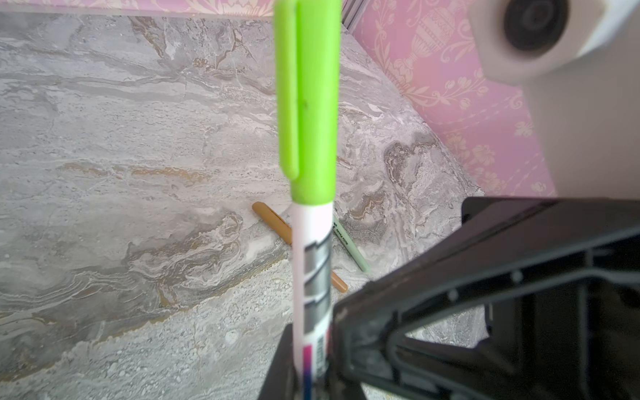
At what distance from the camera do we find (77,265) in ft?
0.607

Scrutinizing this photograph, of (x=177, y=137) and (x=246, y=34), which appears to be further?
(x=246, y=34)

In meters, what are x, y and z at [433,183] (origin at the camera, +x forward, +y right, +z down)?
(0.478, 0.219, -0.030)

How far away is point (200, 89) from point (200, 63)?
1.91 inches

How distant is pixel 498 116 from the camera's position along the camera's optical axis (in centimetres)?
54.6

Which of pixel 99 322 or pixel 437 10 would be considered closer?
pixel 99 322

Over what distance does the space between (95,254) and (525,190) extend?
0.750 meters

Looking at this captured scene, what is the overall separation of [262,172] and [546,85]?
0.879 feet

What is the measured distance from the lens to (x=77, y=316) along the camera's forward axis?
6.83 inches

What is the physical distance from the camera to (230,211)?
0.862ft

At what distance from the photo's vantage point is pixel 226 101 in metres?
0.329

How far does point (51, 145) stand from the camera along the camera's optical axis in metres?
0.211

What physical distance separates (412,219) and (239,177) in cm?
27.4

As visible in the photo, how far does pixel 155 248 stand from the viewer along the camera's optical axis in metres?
0.215

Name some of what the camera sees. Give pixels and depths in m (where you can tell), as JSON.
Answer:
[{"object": "pale green pen", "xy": [352, 251], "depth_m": 0.306}, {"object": "tan pen", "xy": [273, 220], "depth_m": 0.270}, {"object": "white pen", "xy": [313, 282]}]

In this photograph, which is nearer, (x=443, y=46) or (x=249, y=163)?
(x=249, y=163)

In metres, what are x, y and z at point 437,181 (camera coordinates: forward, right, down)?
(0.489, 0.232, -0.035)

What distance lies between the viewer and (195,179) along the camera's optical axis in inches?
10.24
